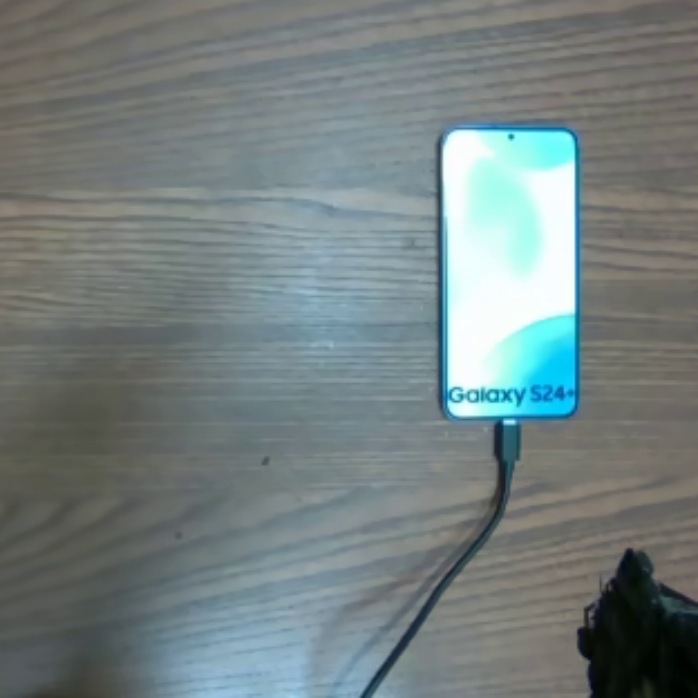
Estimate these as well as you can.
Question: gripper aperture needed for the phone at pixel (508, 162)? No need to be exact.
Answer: 8 cm

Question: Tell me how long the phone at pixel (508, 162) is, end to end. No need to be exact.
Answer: 16 cm

